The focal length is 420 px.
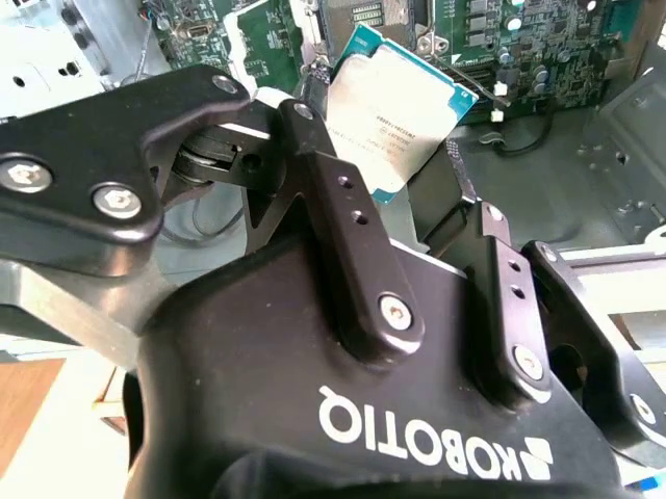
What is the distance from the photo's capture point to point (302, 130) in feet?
0.311

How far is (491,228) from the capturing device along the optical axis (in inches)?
4.16

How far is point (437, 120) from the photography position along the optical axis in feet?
0.433

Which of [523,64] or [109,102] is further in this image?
[523,64]

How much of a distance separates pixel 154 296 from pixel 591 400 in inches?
3.43

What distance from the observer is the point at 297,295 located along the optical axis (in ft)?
0.210

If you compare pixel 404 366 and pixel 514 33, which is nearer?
pixel 404 366

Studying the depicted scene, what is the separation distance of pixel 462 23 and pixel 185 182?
0.244 metres

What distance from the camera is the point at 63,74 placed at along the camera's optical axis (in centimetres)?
21.7

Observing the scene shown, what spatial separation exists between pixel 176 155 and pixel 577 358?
0.103 meters

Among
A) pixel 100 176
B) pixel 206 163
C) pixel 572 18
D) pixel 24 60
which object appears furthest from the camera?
pixel 572 18

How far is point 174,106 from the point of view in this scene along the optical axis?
0.263 feet

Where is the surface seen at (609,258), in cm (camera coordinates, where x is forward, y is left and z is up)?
(20.8, -14.1, -0.5)

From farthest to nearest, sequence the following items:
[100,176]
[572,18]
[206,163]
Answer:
[572,18] > [206,163] > [100,176]

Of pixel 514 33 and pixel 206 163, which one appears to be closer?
pixel 206 163

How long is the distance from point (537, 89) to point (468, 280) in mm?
259

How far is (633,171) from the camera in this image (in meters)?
0.227

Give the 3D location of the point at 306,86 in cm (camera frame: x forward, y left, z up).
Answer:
(12.0, 0.7, 4.7)

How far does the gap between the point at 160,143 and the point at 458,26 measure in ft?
0.836

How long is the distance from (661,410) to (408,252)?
2.40 inches

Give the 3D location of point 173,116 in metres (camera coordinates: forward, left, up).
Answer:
(0.078, 0.030, 0.025)

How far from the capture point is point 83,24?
288mm

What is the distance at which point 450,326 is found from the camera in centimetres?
7.5
